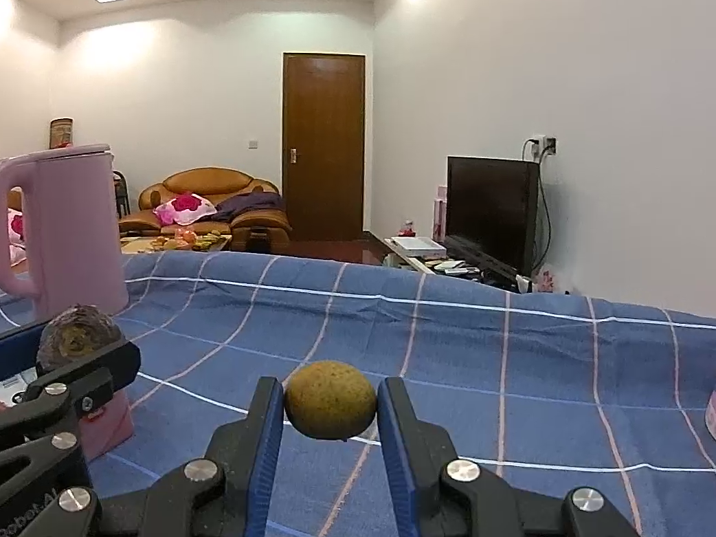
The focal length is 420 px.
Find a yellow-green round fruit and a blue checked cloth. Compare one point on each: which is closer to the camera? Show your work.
Yellow-green round fruit: pixel (330, 397), depth ≈ 11.5 cm
Blue checked cloth: pixel (556, 391), depth ≈ 31.6 cm
Compare the depths: 11.5 < 31.6
Closer to the camera: yellow-green round fruit
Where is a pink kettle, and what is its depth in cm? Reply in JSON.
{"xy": [71, 230], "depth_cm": 43.1}
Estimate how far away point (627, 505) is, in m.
0.178
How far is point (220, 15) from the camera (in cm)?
376.1
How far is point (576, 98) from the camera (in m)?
1.263
